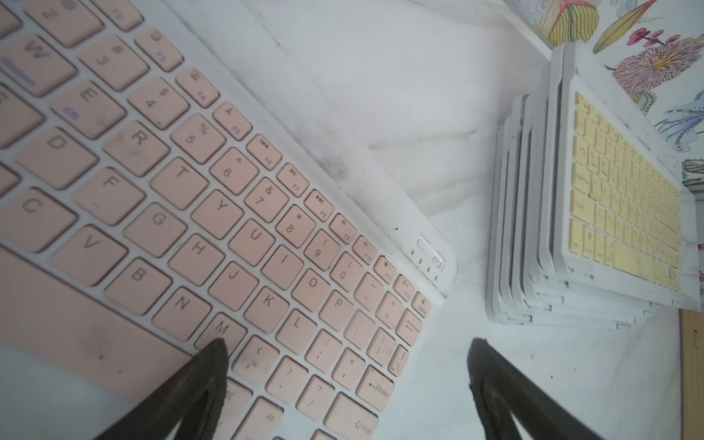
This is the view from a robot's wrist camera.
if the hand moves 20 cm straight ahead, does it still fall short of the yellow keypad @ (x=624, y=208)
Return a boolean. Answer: False
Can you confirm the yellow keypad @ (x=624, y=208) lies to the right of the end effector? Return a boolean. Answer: True
